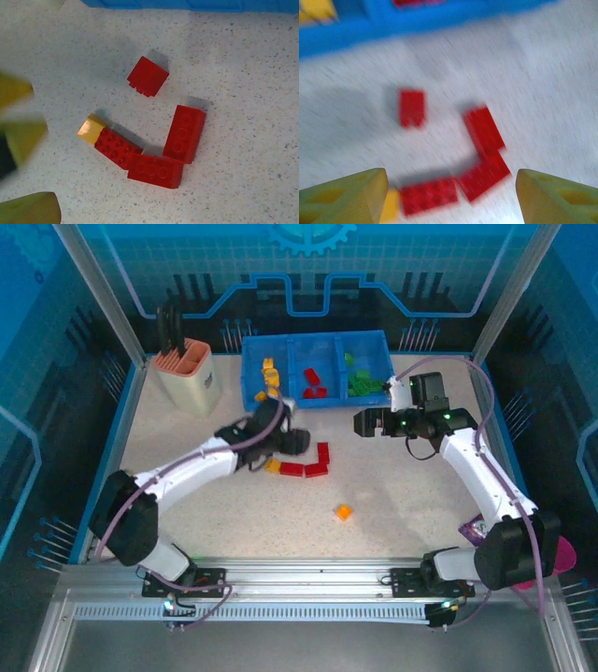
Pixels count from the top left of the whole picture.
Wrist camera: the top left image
The gap from the gripper tips to the single red lego near (148, 76) is around 25.4 centimetres.
The approach depth from the fingertips to the reds near (155, 171) is about 17.4 centimetres.
The lateral correction needed for the reds near (155, 171) is to the left.
